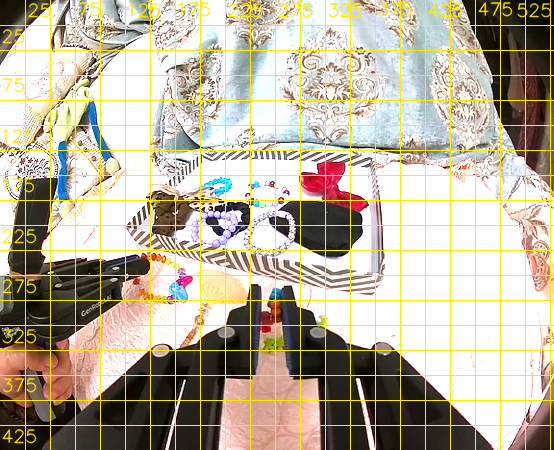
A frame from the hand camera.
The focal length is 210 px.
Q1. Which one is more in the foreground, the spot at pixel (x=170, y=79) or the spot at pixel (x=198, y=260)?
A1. spot at pixel (x=198, y=260)

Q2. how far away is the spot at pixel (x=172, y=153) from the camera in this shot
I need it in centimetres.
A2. 48

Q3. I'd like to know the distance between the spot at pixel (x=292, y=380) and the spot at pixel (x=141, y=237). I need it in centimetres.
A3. 26

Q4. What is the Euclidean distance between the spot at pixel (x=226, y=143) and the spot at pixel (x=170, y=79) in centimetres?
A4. 23

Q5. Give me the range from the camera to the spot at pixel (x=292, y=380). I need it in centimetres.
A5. 13

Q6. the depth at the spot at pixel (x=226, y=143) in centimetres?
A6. 44

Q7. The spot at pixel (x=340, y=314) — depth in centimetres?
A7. 17

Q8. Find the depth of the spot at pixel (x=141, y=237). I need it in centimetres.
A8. 26

